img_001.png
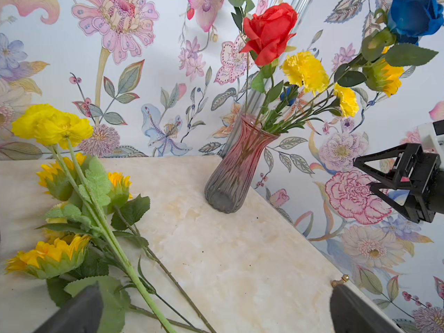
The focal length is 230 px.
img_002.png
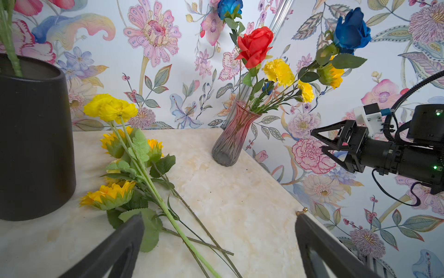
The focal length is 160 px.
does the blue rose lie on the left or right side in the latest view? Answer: right
